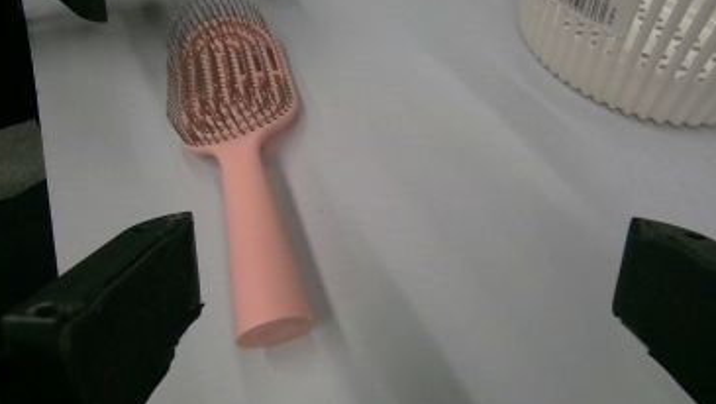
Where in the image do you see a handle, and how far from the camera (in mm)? (263, 253), 175mm
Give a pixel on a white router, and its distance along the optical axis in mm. not found
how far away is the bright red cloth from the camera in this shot can't see any bright red cloth
